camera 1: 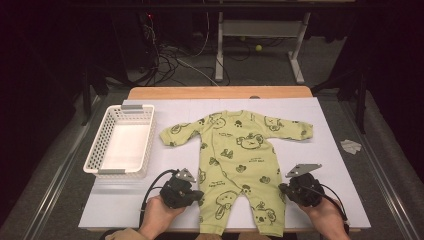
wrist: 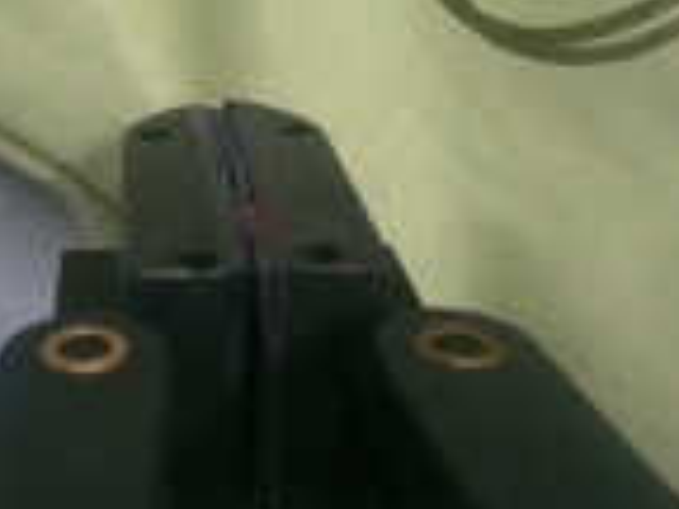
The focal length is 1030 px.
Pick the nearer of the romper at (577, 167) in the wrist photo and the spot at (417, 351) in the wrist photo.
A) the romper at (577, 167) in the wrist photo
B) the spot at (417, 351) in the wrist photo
B)

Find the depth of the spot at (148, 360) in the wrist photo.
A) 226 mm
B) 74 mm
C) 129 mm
B)

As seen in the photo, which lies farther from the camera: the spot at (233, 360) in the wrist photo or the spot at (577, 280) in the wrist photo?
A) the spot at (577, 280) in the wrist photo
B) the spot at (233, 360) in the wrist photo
A)

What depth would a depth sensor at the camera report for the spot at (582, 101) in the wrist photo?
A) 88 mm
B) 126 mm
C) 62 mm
B)

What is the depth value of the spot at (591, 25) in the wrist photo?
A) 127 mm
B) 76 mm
A)

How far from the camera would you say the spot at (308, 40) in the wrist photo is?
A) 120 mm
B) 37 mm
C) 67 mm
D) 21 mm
A)

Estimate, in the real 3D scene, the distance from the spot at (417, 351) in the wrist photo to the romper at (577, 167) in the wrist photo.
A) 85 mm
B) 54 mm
B)

